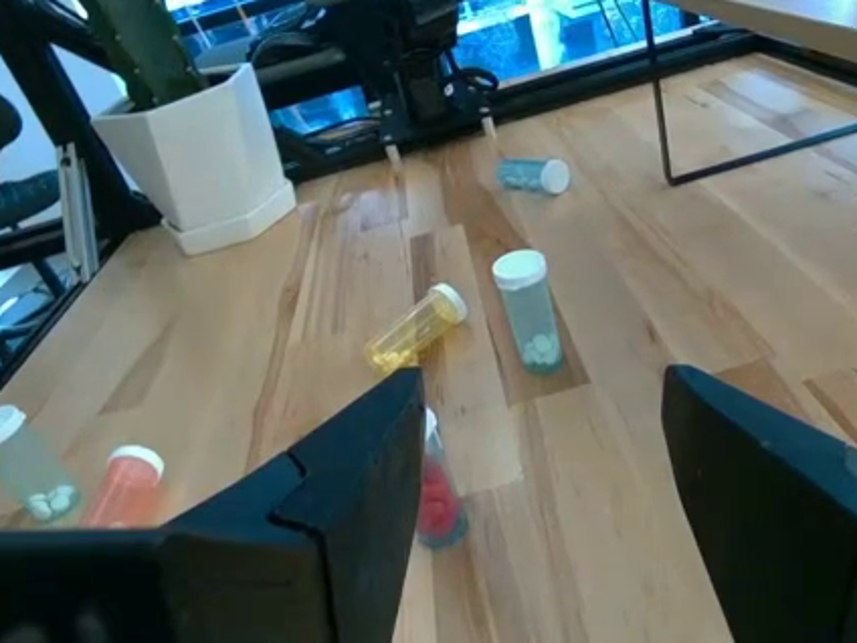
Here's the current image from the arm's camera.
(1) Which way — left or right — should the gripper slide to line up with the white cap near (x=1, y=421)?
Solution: Left
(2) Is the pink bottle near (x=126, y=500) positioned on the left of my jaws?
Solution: Yes
